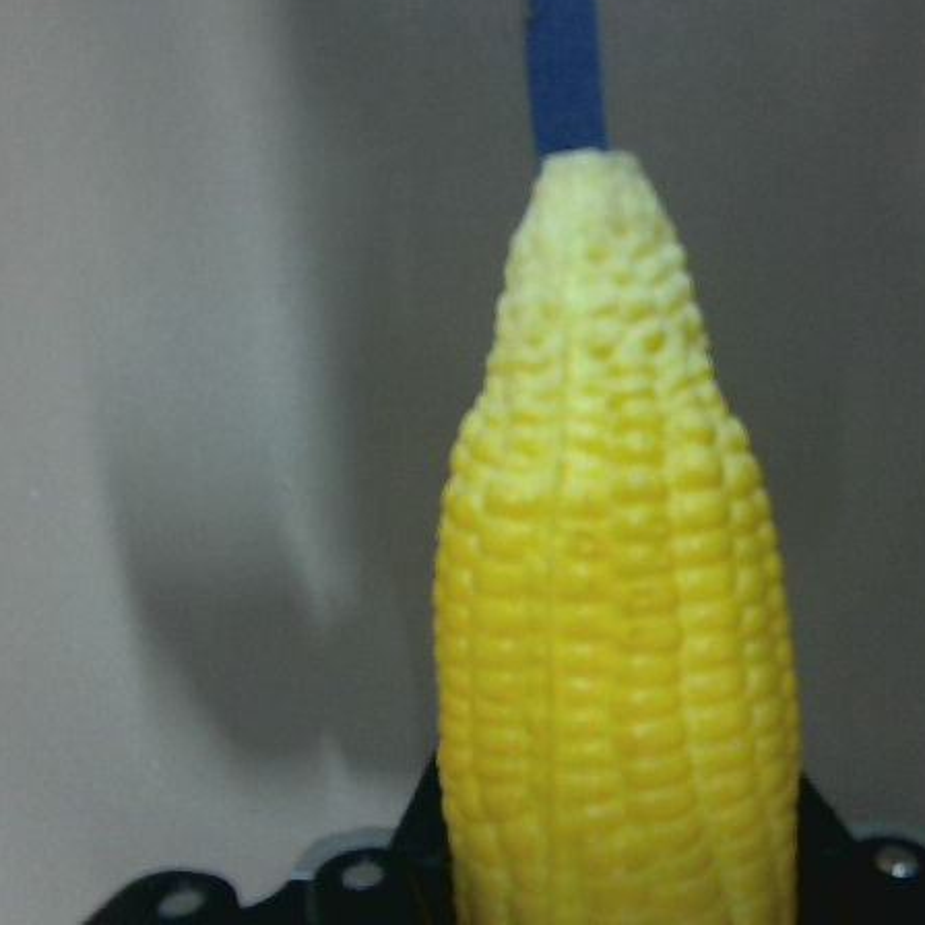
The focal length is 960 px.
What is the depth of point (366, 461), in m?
0.14
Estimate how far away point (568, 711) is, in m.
0.10
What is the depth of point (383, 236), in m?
0.14
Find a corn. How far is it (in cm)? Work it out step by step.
Location: (616, 657)
Endpoints: (440, 546), (773, 534)
Apparent size = sqrt((773 - 440)**2 + (546 - 534)**2) = 333 px
True size ~ 3.6 cm
Depth = focal length * true size / apparent size = 960 * 3.6 / 333 = 10.4 cm
